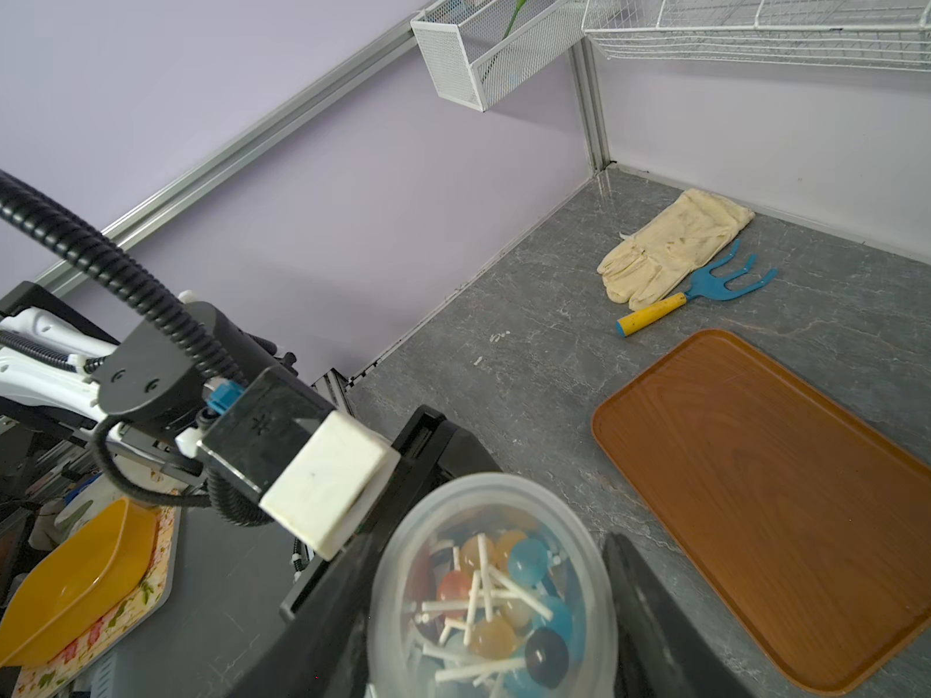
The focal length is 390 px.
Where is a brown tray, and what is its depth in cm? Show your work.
Location: (836, 541)
Opposite edges: (699, 569), (871, 427)
Apparent size = √((871 − 699)² + (569 − 427)²) = 223 px
True size ≈ 22.1 cm
Distance from the camera = focal length × true size / apparent size = 390 × 22.1 / 223 = 38.7 cm
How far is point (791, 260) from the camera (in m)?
0.545
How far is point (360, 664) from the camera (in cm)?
8.2
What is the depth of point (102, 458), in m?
0.163
